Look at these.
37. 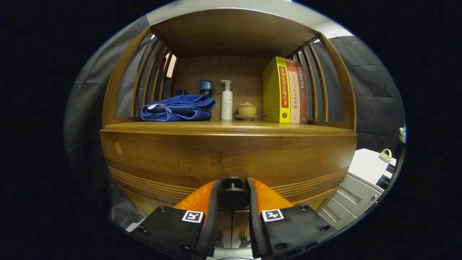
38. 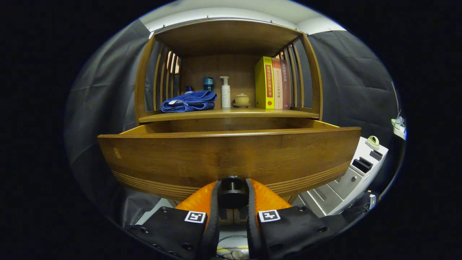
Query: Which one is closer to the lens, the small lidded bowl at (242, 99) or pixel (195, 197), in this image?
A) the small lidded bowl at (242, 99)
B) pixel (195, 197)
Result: B)
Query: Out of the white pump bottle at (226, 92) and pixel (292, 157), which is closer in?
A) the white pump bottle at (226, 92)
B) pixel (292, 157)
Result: B)
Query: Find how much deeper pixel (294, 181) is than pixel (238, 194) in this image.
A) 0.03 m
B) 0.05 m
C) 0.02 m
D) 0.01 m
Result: B)
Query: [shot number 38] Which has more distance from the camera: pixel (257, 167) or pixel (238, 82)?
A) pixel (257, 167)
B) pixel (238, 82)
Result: B)
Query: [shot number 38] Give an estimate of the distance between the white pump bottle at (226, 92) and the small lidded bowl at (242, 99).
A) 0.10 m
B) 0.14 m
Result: A)
